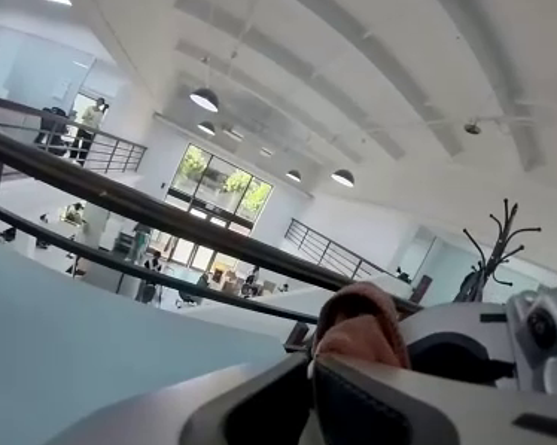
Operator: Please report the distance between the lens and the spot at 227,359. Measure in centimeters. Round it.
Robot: 52 cm
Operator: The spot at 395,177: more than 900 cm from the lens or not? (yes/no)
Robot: no
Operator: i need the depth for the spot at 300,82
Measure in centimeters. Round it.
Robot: 405 cm
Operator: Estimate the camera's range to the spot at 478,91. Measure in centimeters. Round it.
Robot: 199 cm
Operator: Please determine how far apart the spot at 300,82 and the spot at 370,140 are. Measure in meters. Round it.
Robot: 1.98 m
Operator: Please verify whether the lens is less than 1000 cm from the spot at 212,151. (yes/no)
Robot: yes
